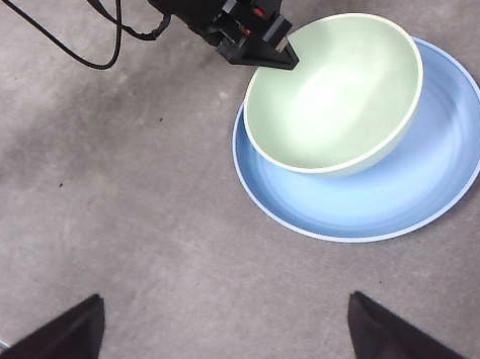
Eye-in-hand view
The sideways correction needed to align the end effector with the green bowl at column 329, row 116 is 89 millimeters right.
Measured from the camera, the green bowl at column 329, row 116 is 395 millimeters away.
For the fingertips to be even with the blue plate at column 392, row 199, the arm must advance 232 millimeters.
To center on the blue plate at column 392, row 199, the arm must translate right.
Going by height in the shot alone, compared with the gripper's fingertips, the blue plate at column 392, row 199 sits higher.
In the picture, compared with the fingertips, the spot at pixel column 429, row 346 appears lower.
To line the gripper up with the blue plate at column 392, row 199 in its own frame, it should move 131 millimeters right and 59 millimeters down.
